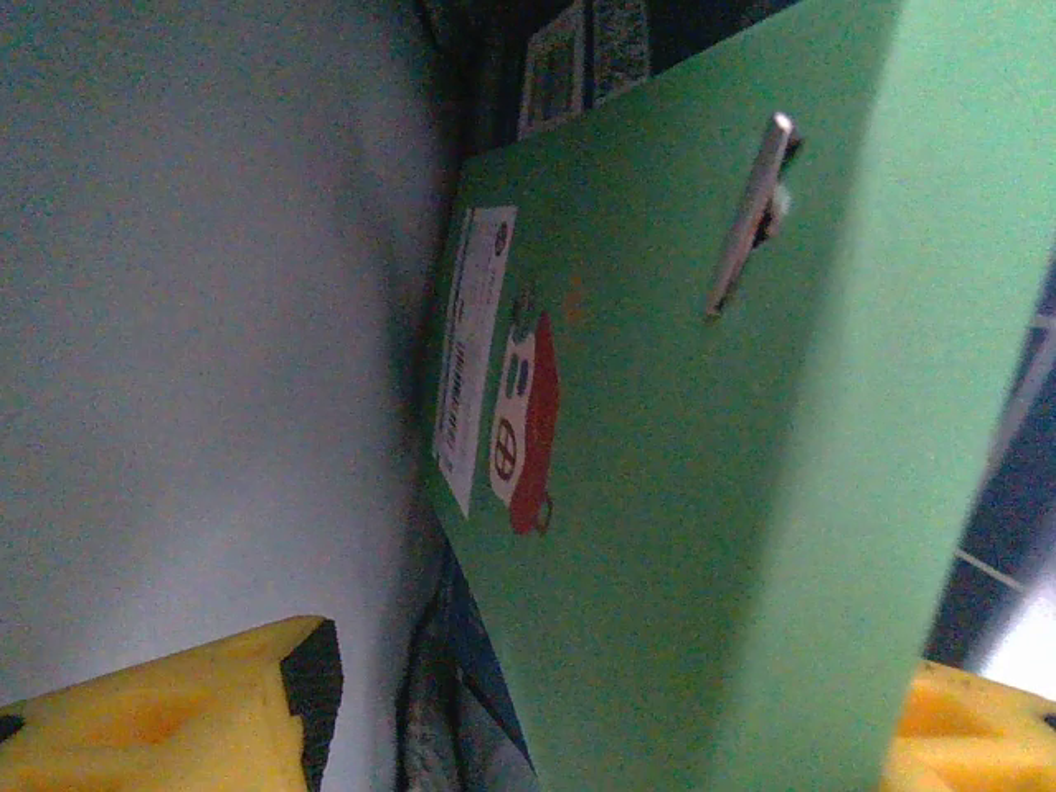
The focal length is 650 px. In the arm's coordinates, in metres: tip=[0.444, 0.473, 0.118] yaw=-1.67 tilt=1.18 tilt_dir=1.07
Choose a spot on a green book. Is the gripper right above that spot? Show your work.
Green book: at (660, 413)
Going straight down, the gripper lands at: (532, 648)
Error right in the image ≈ 0.025 m
Error up in the image ≈ 0.036 m
Image right, in the arm's axes = (cos(yaw), sin(yaw)) = (cos(-1.67), sin(-1.67)) = (-0.099, -0.995)
Image up, in the arm's axes = (-sin(yaw), cos(yaw)) = (0.995, -0.099)
Move = error right · image right + error up · image up = 0.025 · (-0.099, -0.995) + 0.036 · (0.995, -0.099) = (0.033, -0.028) m
Target = tip + move = (0.444, 0.473) + (0.033, -0.028) = (0.477, 0.445) m
Distance to move = √(0.033² + (-0.028)²) = 0.043 m
Lined up (within 0.02 m)? 0.043 ≥ 0.02, so no
